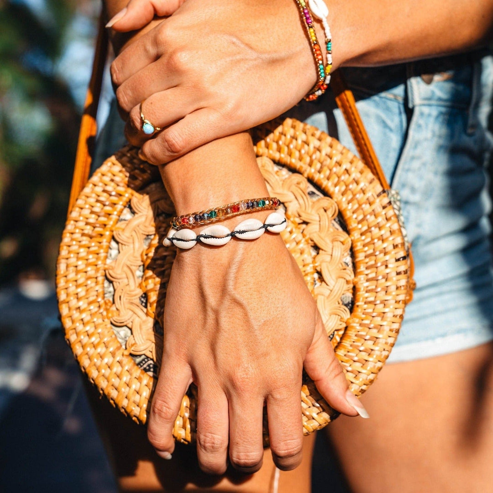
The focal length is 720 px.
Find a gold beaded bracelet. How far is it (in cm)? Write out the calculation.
Position in the image: (224, 211)
Endpoints: (171, 224), (279, 201)
Apparent size = √((279 - 171)² + (224 - 201)²) = 110 px
True size ≈ 5.8 cm
Depth = focal length · true size / apparent size = 720 · 5.8 / 110 = 38.0 cm
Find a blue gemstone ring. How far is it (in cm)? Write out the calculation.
Position in the image: (148, 123)
Endpoints: (140, 102), (153, 134)
Apparent size = √((153 - 140)² + (134 - 102)²) = 35 px
True size ≈ 1.9 cm
Depth = focal length · true size / apparent size = 720 · 1.9 / 35 = 39.1 cm
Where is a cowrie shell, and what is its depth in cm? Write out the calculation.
Position in the image: (217, 235)
Endpoints: (200, 236), (229, 233)
Apparent size = √((229 - 200)² + (236 - 233)²) = 29 px
True size ≈ 1.5 cm
Depth = focal length · true size / apparent size = 720 · 1.5 / 29 = 37.2 cm
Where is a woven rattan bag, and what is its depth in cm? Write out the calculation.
Position in the image: (314, 233)
Endpoints: (56, 289), (402, 236)
Apparent size = √((402 - 56)² + (289 - 236)²) = 350 px
True size ≈ 21.1 cm
Depth = focal length · true size / apparent size = 720 · 21.1 / 350 = 43.4 cm
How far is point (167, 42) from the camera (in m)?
0.382
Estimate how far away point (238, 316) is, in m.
0.367
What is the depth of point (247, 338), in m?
0.365
